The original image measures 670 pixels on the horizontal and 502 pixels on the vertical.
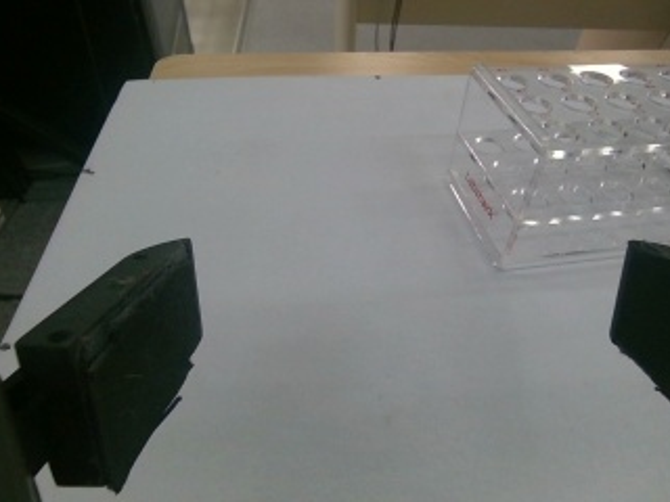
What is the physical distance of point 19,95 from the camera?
1169 millimetres

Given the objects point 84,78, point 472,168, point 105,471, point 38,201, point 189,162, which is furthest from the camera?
point 38,201

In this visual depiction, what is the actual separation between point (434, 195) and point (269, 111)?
146mm

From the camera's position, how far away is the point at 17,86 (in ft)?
3.79

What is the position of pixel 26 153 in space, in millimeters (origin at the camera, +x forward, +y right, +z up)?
(1287, -849, 269)

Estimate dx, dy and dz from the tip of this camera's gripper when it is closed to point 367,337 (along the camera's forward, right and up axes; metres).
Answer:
(0.086, -0.001, -0.031)

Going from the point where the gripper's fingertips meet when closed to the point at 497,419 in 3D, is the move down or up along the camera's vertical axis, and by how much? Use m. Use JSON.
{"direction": "down", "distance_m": 0.058}

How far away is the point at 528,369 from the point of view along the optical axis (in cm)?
18.9

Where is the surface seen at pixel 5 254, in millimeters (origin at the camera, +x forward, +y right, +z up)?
(1180, -829, -8)

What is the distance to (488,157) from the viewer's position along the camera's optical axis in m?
0.25

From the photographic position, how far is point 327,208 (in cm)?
26.3

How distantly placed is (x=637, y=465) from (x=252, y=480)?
0.14 metres

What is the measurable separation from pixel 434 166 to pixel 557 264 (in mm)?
103

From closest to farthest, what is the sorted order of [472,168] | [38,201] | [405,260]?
[405,260] < [472,168] < [38,201]

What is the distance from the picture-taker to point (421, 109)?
349 millimetres

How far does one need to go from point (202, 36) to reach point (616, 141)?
2408 mm

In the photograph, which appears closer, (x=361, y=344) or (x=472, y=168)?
(x=361, y=344)

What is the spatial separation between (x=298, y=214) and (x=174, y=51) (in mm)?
1504

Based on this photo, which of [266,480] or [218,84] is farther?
[218,84]

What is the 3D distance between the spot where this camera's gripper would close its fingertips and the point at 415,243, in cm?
13.3

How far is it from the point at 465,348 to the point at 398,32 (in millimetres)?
1502

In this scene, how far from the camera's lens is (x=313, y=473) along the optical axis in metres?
0.16

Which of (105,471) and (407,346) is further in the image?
(407,346)

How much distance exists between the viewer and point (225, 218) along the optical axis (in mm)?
254

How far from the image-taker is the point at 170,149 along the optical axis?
30.3cm

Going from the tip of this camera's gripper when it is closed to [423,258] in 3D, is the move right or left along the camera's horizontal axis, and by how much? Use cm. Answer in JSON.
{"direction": "right", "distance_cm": 3.1}

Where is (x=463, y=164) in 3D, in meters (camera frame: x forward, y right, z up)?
(0.266, 0.077, 0.052)
